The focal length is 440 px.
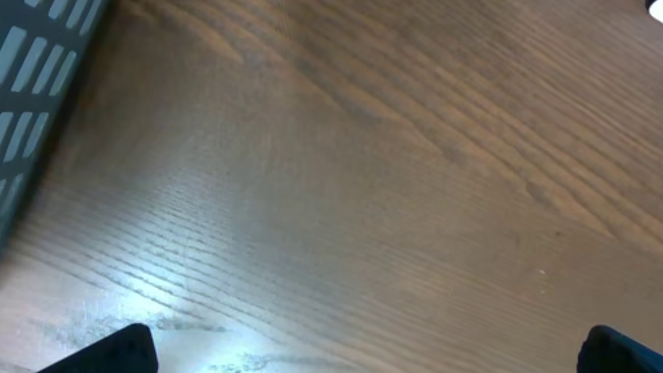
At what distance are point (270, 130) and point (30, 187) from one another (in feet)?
0.517

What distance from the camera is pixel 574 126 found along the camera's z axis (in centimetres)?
35.3

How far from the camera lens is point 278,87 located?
0.313 metres

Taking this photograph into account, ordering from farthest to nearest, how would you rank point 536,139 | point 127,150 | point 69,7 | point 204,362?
point 536,139, point 204,362, point 127,150, point 69,7

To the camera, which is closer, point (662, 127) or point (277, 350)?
point (277, 350)

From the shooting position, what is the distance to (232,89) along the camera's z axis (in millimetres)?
308

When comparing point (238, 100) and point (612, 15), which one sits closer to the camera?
point (238, 100)

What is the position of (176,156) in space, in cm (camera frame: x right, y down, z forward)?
(-10.5, -2.0, 30.7)

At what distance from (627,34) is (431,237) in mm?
239

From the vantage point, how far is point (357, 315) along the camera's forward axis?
34.2cm

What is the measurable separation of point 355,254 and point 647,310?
0.292 m

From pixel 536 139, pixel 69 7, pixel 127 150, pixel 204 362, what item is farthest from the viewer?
pixel 536 139

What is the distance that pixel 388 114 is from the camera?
1.072 feet

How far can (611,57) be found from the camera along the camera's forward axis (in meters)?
0.352

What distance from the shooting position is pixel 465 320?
0.357m

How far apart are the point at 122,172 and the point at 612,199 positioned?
39.3 centimetres

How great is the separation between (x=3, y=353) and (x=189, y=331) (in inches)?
4.62

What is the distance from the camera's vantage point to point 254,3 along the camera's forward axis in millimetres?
304

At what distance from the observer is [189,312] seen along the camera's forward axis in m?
0.321

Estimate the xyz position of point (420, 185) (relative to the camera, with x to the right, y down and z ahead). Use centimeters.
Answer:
(7.0, 0.0, 33.8)

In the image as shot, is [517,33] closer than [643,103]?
Yes

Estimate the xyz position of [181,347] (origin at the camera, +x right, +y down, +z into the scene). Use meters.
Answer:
(-0.108, 0.117, 0.323)

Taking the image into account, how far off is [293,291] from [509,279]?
0.181m
